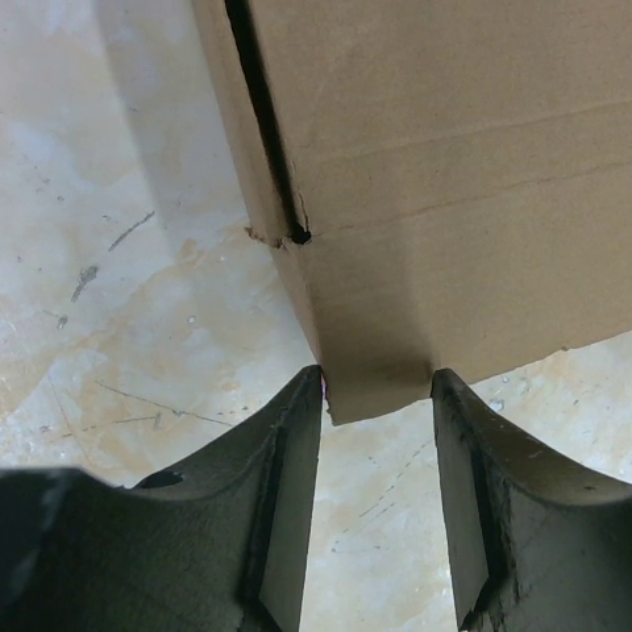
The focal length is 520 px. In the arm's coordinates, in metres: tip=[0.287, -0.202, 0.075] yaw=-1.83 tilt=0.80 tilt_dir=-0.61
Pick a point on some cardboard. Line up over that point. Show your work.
Cardboard: at (519, 183)
Going straight down, the gripper lands at: (383, 383)
Error right in the picture ≈ 0.037 m
Error up in the picture ≈ 0.056 m
Picture right, in the arm's axes = (cos(yaw), sin(yaw)) = (cos(-1.83), sin(-1.83)) = (-0.256, -0.967)
Picture up, in the arm's axes = (-sin(yaw), cos(yaw)) = (0.967, -0.256)
Move = error right * picture right + error up * picture up = 0.037 * (-0.256, -0.967) + 0.056 * (0.967, -0.256) = (0.045, -0.050) m
Target = tip + move = (0.287, -0.202) + (0.045, -0.050) = (0.332, -0.252) m
Length of the move = sqrt(0.045^2 + (-0.050)^2) = 0.067 m
Lined up before the move (within 0.02 m)? 0.067 >= 0.02, so no
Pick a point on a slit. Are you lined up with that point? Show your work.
Slit: at (240, 19)
Going straight down, the gripper lands at: (383, 383)
Error right in the picture ≈ -0.037 m
Error up in the picture ≈ 0.093 m
Picture right, in the arm's axes = (cos(yaw), sin(yaw)) = (cos(-1.83), sin(-1.83)) = (-0.256, -0.967)
Picture up, in the arm's axes = (-sin(yaw), cos(yaw)) = (0.967, -0.256)
Move = error right * picture right + error up * picture up = -0.037 * (-0.256, -0.967) + 0.093 * (0.967, -0.256) = (0.099, 0.012) m
Target = tip + move = (0.287, -0.202) + (0.099, 0.012) = (0.386, -0.190) m
Length of the move = sqrt(0.099^2 + 0.012^2) = 0.100 m
Lined up (within 0.02 m)? 0.100 >= 0.02, so no
